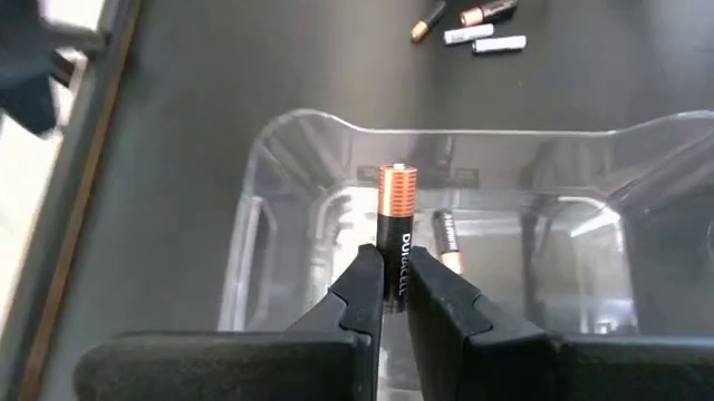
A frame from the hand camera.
Before I go further, how long is the black-and-copper battery near 397,174, in centimeters? Number only.
=> 4.2
In this image, which is closer: the white battery near 462,35 or the black-and-copper battery near 397,174?
=> black-and-copper battery
Let me check the distance from the white battery near 462,35 to the black-and-copper battery near 397,174. (in centimeters) Number only.
=> 28.9
